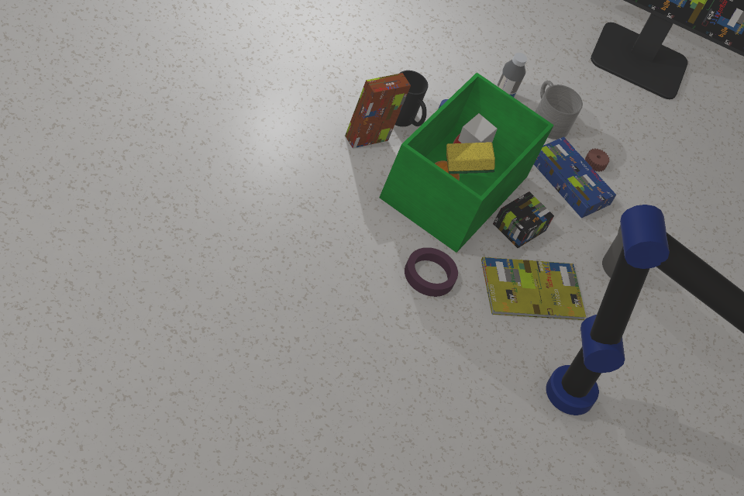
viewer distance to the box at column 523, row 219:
3.45m
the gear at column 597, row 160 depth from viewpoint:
3.67m
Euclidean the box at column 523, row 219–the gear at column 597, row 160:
0.32m
